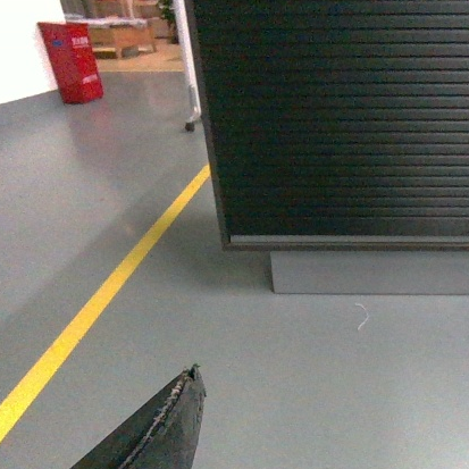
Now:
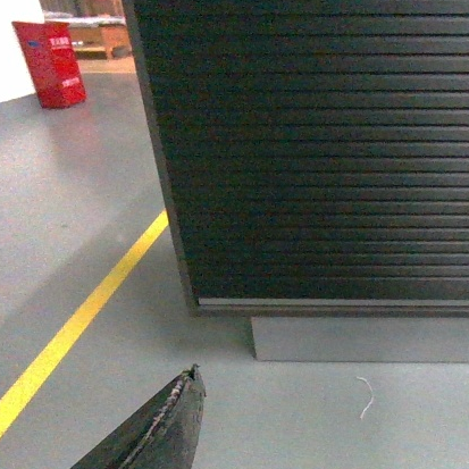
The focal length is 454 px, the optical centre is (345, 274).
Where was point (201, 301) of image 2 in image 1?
[232, 238]
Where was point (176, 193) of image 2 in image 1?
[218, 150]
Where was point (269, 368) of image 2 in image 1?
[287, 301]
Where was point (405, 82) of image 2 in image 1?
[397, 58]
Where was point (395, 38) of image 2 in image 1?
[389, 24]
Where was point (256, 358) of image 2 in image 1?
[273, 291]
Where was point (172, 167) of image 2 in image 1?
[216, 126]
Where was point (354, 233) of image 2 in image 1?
[358, 180]
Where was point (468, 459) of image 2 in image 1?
[449, 360]
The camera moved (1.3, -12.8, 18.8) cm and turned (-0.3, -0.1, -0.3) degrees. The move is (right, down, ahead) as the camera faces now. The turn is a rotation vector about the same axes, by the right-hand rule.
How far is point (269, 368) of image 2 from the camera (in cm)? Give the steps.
Match in image 1: (287, 301)
Lens distortion: small
With the camera's turn undone = (287, 301) rotated by (0.3, 0.1, 0.3) degrees = (288, 298)
Shift in y = 298 - 368 = -70 px
Pixels from centre = 298 - 274 = 24 px
Depth = (focal length * move down - pixels from centre * move ahead) / shift = (454 * (-12.8) - 24 * 18.8) / (-70) = (-5811.2 - 451.2) / (-70) = -6262.4 / (-70) = 89.5 cm
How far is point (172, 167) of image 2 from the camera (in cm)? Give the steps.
Match in image 1: (216, 126)
Lens distortion: small
With the camera's turn undone = (216, 126) rotated by (0.3, 0.1, 0.3) degrees = (217, 123)
Shift in x = 217 - 172 = 45 px
Pixels from centre = 217 - 345 = -128 px
Depth = (focal length * move right - pixels from centre * move ahead) / shift = (454 * 1.3 - (-128) * 18.8) / 45 = (590.2 - (-2406.4)) / 45 = 2996.6 / 45 = 66.6 cm
